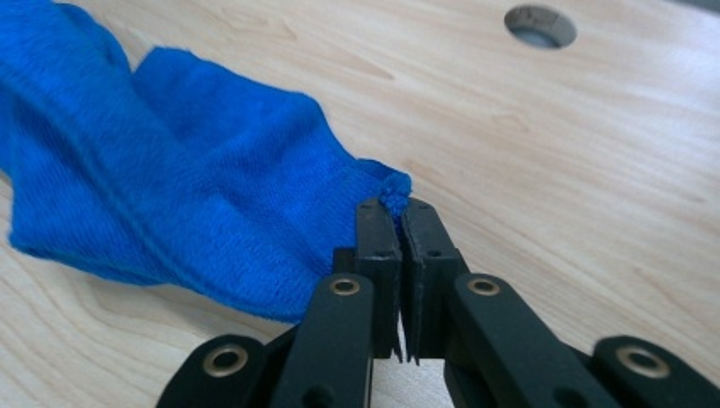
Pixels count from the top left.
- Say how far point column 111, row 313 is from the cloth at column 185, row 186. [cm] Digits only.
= 6.2
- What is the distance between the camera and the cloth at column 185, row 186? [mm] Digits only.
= 144
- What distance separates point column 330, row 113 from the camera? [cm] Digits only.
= 20.8
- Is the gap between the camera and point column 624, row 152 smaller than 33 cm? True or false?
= true
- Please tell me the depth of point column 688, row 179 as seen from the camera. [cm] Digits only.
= 19.3
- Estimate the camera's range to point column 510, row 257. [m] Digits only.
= 0.168
